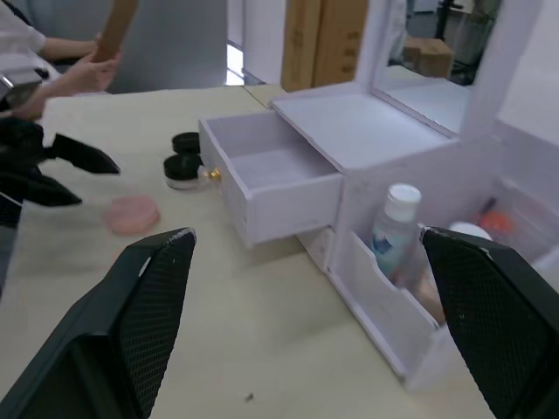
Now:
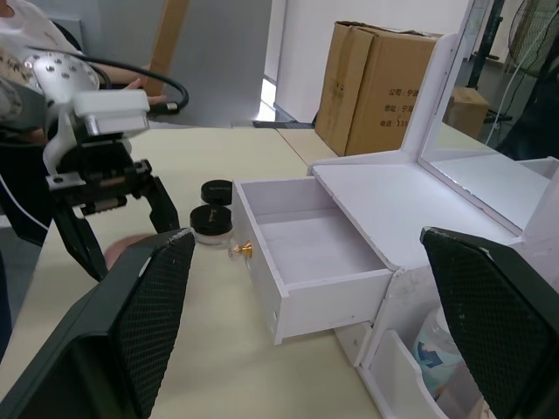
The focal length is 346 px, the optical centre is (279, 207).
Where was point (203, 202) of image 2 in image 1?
[175, 153]
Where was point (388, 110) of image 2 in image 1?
[348, 55]
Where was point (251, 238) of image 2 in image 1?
[219, 163]
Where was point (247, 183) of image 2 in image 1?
[212, 120]
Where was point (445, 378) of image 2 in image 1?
[395, 260]
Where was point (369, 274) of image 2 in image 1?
[324, 178]
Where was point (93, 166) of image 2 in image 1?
moved
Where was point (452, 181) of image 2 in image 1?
[400, 102]
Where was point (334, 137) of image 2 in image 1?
[298, 87]
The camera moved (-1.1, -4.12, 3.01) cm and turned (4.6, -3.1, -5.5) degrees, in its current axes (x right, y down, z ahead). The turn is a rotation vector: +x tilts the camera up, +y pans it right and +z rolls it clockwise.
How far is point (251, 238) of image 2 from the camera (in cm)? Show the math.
Same point in image 1: (219, 163)
Lens distortion: small
With the camera's turn undone = (219, 163) rotated by (-4.6, 3.1, 5.5) degrees = (242, 187)
Parallax in y = 187 − 238 = -51 px
Pixels from centre = 187 − 207 = -20 px
Depth = (focal length × move down − pixels from centre × move ahead) ÷ parallax = (346 × (-4.12) − (-20) × 3.01) ÷ (-51) = (-1425.52 − (-60.2)) ÷ (-51) = -1365.32 ÷ (-51) = 26.8 cm
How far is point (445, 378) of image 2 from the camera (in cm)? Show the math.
Same point in image 1: (395, 260)
Lens distortion: small
With the camera's turn undone = (395, 260) rotated by (-4.6, 3.1, 5.5) degrees = (411, 302)
Parallax in y = 302 − 378 = -76 px
Pixels from centre = 302 − 207 = 95 px
Depth = (focal length × move down − pixels from centre × move ahead) ÷ parallax = (346 × (-4.12) − 95 × 3.01) ÷ (-76) = (-1425.52 − 285.95) ÷ (-76) = -1711.47 ÷ (-76) = 22.5 cm
